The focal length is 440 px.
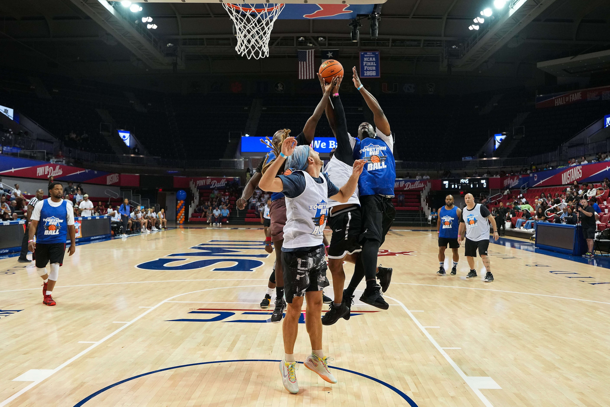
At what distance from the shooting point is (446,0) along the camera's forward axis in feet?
77.3

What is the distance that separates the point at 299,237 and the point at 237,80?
36597 millimetres

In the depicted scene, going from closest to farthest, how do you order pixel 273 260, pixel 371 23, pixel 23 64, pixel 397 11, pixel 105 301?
pixel 105 301 → pixel 273 260 → pixel 371 23 → pixel 397 11 → pixel 23 64

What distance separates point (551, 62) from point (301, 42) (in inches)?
697

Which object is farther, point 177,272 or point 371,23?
point 371,23

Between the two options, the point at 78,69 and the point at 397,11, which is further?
the point at 78,69

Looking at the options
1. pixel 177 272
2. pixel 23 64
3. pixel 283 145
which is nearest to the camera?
pixel 283 145

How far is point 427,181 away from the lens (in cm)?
3106

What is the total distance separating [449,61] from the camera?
98.5ft

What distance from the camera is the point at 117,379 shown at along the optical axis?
3.75 m

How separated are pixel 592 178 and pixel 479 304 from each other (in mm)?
18425

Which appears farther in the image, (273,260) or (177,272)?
(273,260)

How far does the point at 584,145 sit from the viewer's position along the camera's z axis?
24062 mm

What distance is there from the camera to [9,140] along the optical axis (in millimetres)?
21750

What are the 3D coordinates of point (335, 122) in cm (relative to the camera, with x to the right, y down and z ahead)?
(31, -82, 446)

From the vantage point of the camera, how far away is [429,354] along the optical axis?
4.48 meters

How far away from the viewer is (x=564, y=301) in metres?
7.11

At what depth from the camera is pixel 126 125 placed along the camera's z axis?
34.2m

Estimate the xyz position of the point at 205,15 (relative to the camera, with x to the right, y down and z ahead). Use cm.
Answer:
(-571, -1080, 2525)

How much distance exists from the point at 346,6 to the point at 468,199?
10832 mm

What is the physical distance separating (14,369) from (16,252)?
1098 cm

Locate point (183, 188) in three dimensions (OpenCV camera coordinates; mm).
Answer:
(-9057, -1088, 32688)

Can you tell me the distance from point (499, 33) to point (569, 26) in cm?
660
